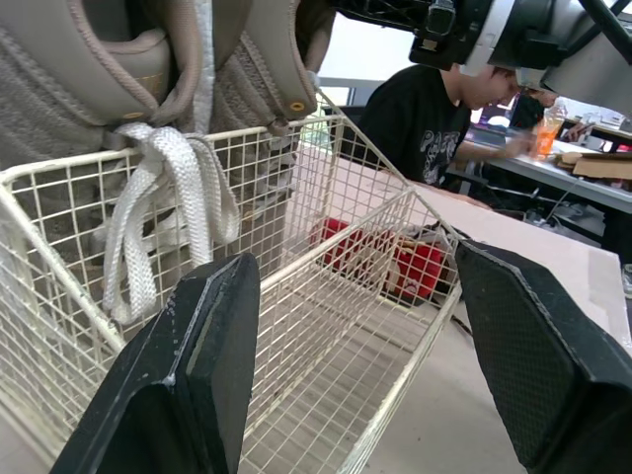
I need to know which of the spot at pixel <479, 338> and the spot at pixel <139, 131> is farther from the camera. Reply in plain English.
Between the spot at pixel <479, 338> and the spot at pixel <139, 131>, the object deeper in the scene is the spot at pixel <139, 131>.
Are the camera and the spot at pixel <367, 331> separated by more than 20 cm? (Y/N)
Y
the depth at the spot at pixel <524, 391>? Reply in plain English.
The camera is separated from the spot at pixel <524, 391> by 7 cm.
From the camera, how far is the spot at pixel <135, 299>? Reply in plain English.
The scene depth at the spot at pixel <135, 299> is 17 cm.
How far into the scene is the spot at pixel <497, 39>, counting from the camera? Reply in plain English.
Along the camera's viewing axis, the spot at pixel <497, 39> is 21 cm out.
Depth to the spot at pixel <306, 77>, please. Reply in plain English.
The spot at pixel <306, 77> is at a depth of 22 cm.
